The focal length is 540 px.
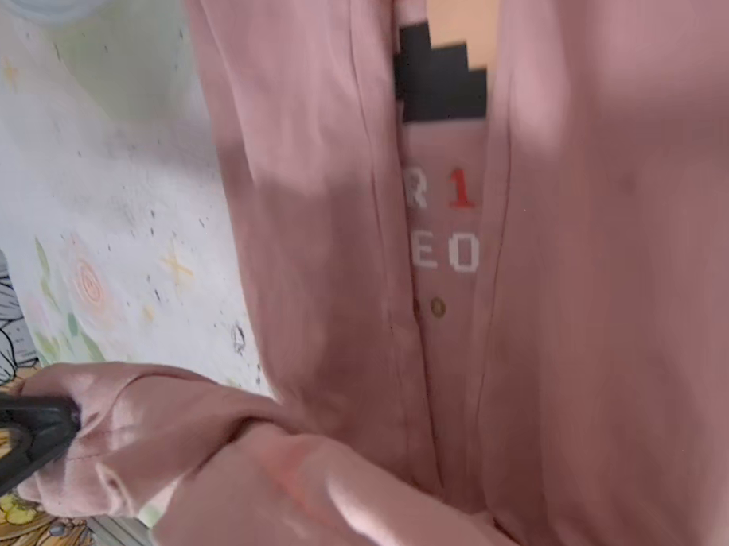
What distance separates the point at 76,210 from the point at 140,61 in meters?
0.153

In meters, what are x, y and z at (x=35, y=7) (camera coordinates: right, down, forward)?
(-0.176, -0.135, 0.387)

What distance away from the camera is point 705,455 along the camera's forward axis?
132 millimetres

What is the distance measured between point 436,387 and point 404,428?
23 millimetres

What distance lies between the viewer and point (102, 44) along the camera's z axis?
0.343 metres

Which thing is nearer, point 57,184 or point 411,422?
point 411,422

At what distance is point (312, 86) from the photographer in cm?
21.2

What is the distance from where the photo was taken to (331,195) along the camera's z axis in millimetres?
218

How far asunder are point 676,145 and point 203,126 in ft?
0.743

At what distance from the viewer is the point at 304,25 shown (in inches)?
8.21

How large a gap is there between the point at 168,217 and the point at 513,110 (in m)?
0.240

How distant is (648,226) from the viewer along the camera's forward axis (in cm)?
13.6

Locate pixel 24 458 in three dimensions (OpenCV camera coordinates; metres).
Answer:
(-0.112, 0.061, 0.208)

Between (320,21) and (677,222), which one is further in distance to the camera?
(320,21)

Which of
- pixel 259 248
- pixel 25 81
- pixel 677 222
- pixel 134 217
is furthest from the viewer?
pixel 25 81

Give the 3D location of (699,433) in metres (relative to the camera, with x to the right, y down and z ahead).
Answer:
(0.096, 0.042, 0.132)

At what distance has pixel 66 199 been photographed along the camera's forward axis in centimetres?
44.0

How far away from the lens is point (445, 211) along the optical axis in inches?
7.61

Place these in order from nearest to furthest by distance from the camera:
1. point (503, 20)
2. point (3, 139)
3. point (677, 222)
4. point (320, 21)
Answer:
point (677, 222)
point (503, 20)
point (320, 21)
point (3, 139)

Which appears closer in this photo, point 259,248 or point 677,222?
point 677,222

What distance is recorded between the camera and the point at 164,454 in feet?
0.563

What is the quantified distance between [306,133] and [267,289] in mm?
75
